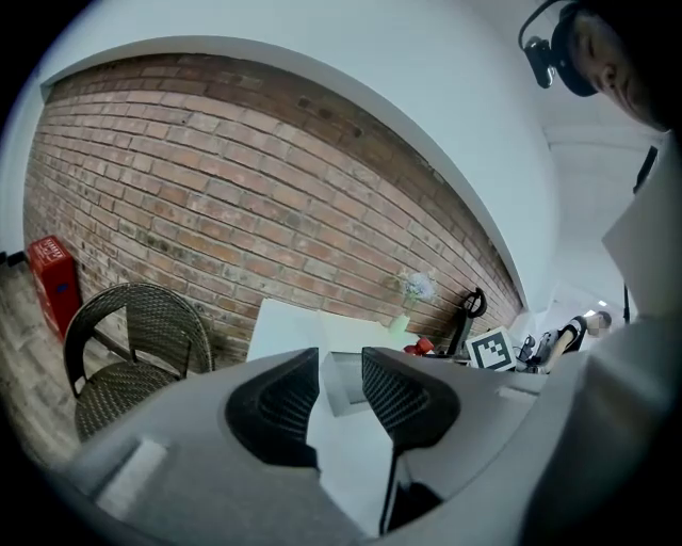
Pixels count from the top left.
A string stretched from point [432, 223] to point [264, 348] would measure 75.2 centimetres.
Seen from the camera, point [475, 227] lies at a depth of 71.6 centimetres.
The distance from the camera to point [432, 223] is 62.6 centimetres.
Of the pair point [264, 348] and point [447, 172], the one farther out is point [447, 172].
Relative to the camera, point [452, 243] sits at a depth of 70.0 centimetres.
